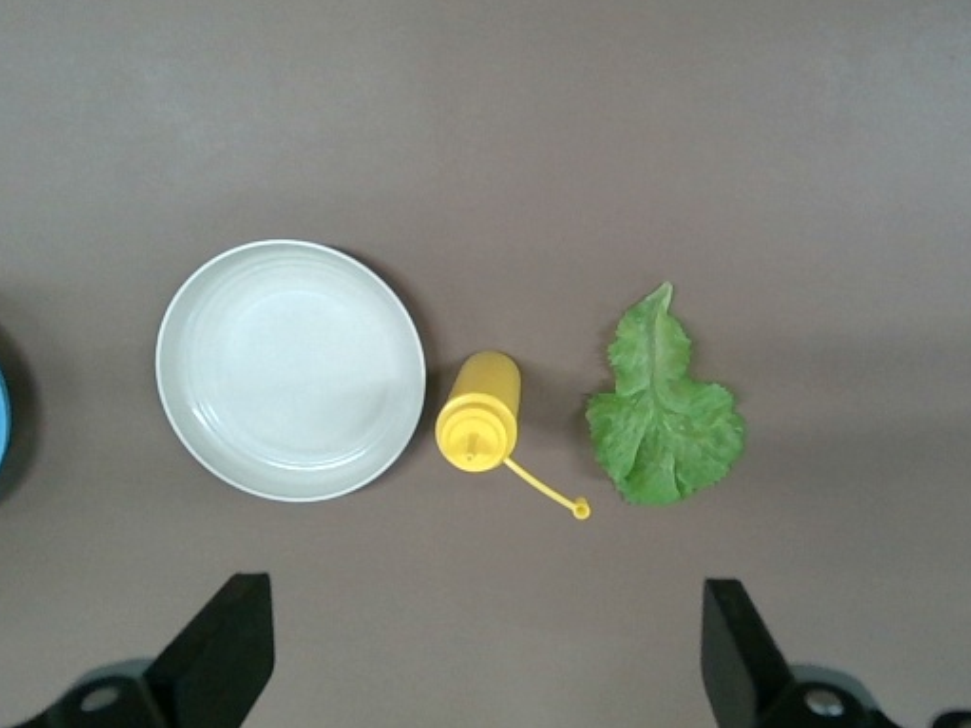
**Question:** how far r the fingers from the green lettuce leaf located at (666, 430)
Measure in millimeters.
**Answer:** About 415 millimeters straight-line.

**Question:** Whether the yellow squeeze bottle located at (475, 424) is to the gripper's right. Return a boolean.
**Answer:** False

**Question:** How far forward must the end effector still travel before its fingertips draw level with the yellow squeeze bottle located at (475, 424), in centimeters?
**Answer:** Something like 25.4 centimeters.

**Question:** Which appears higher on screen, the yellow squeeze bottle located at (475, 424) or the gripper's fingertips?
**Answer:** In the 2D image, the yellow squeeze bottle located at (475, 424) appears higher than the gripper's fingertips.

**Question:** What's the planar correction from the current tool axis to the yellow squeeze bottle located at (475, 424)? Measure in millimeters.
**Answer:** Shift 24 millimeters left and 25 millimeters down.

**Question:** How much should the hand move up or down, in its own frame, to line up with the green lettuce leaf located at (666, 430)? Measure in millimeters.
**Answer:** The gripper should go 65 millimeters down.

